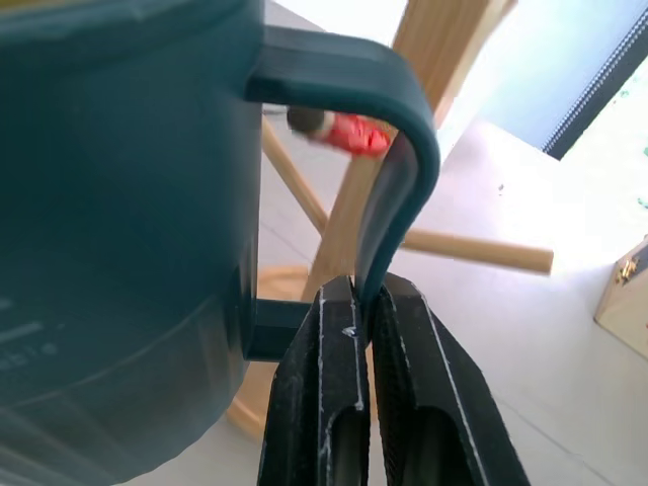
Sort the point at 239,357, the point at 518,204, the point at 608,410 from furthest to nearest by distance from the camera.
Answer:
the point at 518,204, the point at 608,410, the point at 239,357

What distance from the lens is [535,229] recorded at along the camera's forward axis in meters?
0.413

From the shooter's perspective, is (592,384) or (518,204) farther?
(518,204)

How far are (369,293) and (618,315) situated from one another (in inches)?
12.71

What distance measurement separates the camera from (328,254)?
0.516 ft

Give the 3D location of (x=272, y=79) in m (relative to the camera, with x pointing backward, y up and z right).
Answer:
(-0.057, 0.024, -0.007)

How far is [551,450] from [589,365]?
8.7 centimetres

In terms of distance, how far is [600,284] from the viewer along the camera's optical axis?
1.219 feet

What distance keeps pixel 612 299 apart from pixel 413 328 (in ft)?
1.107

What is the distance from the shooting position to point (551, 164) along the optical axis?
20.20 inches

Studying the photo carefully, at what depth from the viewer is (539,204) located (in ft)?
1.468

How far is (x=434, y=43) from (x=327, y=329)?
0.083 meters

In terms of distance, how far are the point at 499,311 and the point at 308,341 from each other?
298mm

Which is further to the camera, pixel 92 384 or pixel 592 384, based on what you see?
pixel 592 384

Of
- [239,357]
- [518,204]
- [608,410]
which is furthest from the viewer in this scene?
[518,204]

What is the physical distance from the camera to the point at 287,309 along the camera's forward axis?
0.112 m

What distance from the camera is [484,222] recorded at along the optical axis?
40.1 centimetres

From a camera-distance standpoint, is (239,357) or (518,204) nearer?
(239,357)

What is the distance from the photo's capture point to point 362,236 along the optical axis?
83 mm

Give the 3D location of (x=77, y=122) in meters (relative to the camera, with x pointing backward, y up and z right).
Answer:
(-0.049, 0.015, -0.030)

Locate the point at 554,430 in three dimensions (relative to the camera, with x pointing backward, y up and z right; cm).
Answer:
(-26.4, -12.6, 15.8)

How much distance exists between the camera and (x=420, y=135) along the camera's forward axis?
0.061 metres

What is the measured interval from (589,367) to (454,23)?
1.008ft
